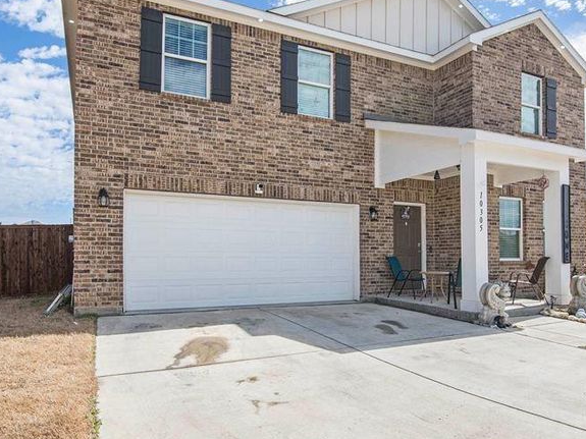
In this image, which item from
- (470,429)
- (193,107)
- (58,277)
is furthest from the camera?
(58,277)

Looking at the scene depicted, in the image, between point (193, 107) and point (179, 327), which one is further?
point (193, 107)

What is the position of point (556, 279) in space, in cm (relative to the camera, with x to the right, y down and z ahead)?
(546, 124, 970)

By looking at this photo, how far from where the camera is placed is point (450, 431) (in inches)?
146

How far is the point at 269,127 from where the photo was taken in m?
9.78

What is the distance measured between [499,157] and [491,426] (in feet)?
19.6

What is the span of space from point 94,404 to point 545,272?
30.0ft

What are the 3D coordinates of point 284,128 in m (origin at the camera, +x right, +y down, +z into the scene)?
(-0.15, -1.86, 9.92)

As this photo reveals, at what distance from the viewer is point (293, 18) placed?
10.2m

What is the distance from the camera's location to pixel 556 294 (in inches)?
383

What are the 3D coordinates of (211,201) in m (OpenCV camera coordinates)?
(-1.53, -0.35, 9.31)

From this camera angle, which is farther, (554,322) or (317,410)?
(554,322)

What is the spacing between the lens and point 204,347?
6198mm

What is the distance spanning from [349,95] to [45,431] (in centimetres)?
882

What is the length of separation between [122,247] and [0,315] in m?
2.10

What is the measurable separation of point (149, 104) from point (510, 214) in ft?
28.8

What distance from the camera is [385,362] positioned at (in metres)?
5.67

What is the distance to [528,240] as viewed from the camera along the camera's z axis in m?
11.9

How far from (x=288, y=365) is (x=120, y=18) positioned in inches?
264

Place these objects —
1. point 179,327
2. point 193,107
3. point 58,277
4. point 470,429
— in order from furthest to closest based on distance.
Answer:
1. point 58,277
2. point 193,107
3. point 179,327
4. point 470,429

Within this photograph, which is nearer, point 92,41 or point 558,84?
point 92,41

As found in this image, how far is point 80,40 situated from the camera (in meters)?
8.33

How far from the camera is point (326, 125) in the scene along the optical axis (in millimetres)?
10338
